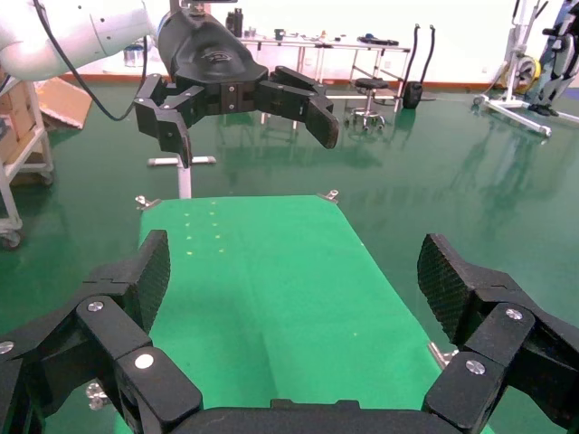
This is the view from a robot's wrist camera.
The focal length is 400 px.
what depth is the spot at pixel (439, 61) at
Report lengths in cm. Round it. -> roughly 533 cm
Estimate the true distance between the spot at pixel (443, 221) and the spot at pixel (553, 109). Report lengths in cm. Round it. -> roughly 338 cm
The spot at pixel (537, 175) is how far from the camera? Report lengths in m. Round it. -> roughly 3.54 m
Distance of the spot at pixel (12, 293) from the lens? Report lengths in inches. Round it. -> roughly 67 in
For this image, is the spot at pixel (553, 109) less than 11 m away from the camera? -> yep
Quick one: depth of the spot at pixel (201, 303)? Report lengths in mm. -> roughly 874 mm
